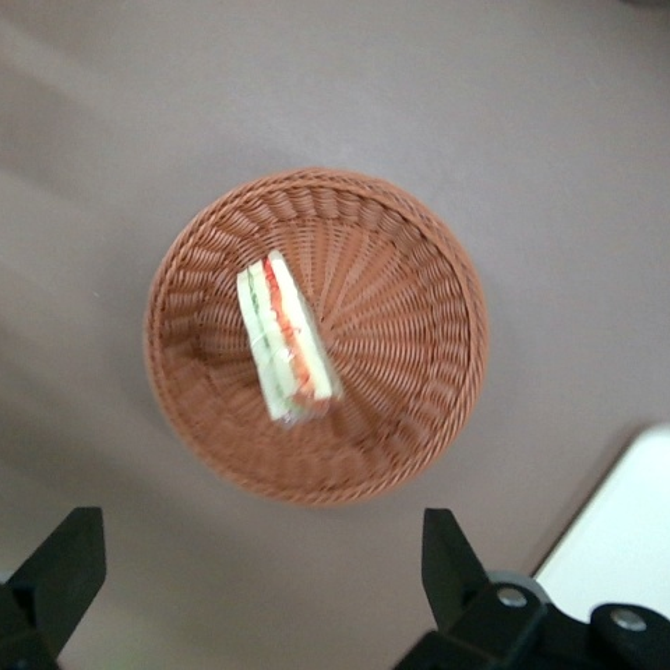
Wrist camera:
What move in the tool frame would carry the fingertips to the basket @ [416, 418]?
The TCP reaches the basket @ [416, 418] after a tool-frame translation of 114 mm to the right, 73 mm down and 329 mm forward.
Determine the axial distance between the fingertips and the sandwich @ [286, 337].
The forward distance from the fingertips along the gripper's pointing direction to the sandwich @ [286, 337] is 262 mm.
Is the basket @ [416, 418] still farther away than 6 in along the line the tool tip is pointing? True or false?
True.
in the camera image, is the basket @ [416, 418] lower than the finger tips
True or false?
False.
